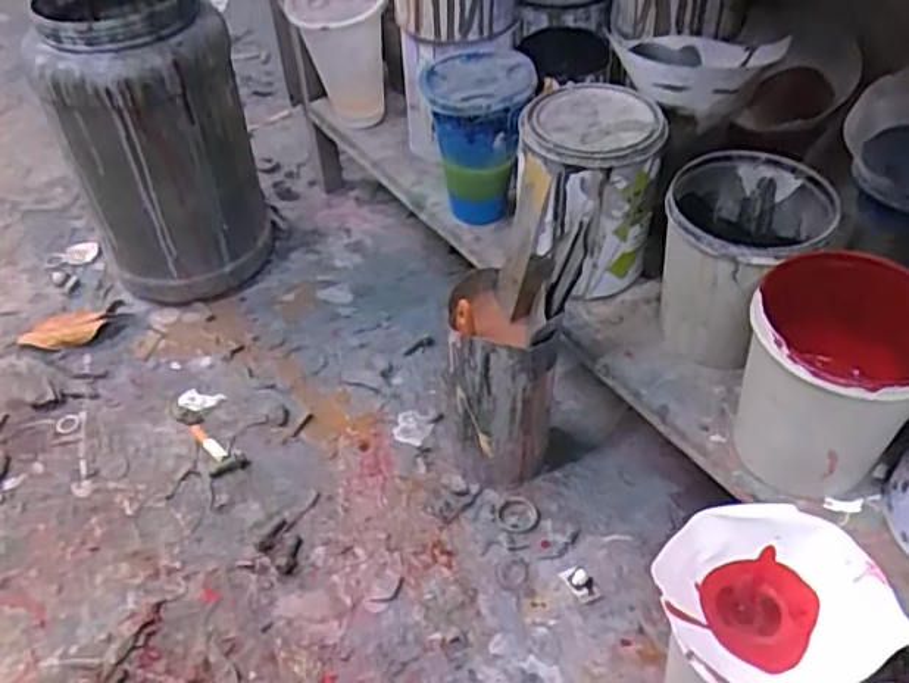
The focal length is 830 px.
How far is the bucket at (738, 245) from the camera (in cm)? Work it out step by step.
Opposite edges: (738, 149), (738, 369)
Actual size ≈ 15.9 cm
Size in pixels = 369 − 149 = 220 px
Distance = focal length × actual size ÷ size in pixels = 830 × 15.9 ÷ 220 = 60.0 cm
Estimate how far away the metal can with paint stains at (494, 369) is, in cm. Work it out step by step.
Opposite edges: (496, 269), (498, 487)
Actual size ≈ 17.2 cm
Size in pixels = √((498 − 496)² + (487 − 269)²) = 218 px
Distance = focal length × actual size ÷ size in pixels = 830 × 17.2 ÷ 218 = 65.5 cm
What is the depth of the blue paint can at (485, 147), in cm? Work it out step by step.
Opposite edges: (478, 50), (478, 225)
Actual size ≈ 14.8 cm
Size in pixels = 225 − 50 = 175 px
Distance = focal length × actual size ÷ size in pixels = 830 × 14.8 ÷ 175 = 70.2 cm
